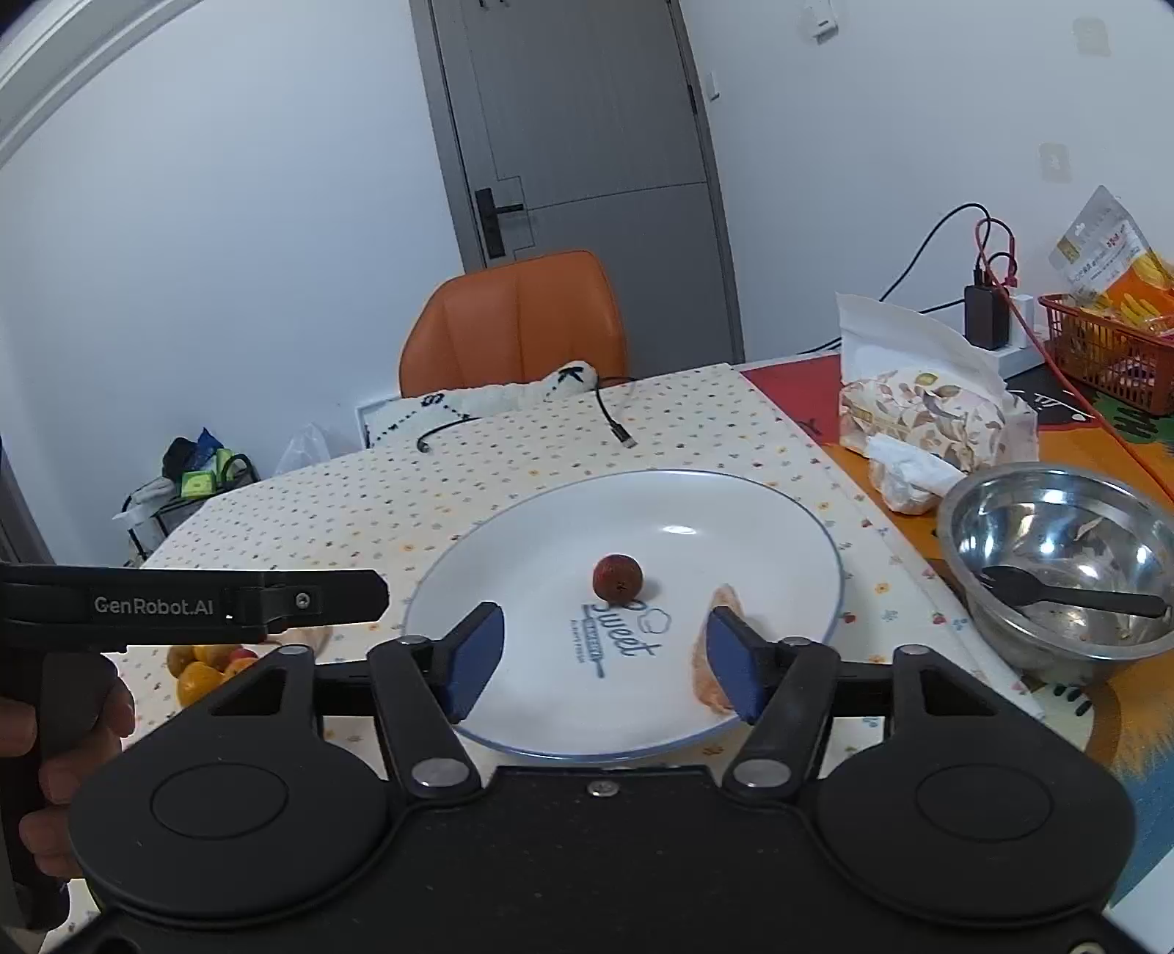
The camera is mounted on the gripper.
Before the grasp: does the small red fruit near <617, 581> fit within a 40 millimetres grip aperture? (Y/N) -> Y.
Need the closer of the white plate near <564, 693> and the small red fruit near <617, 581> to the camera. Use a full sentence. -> In the comparison between the white plate near <564, 693> and the small red fruit near <617, 581>, the closer to the camera is the white plate.
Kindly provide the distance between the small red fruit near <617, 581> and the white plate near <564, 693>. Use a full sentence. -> The vector from the small red fruit near <617, 581> to the white plate near <564, 693> has a length of 0.064 metres.
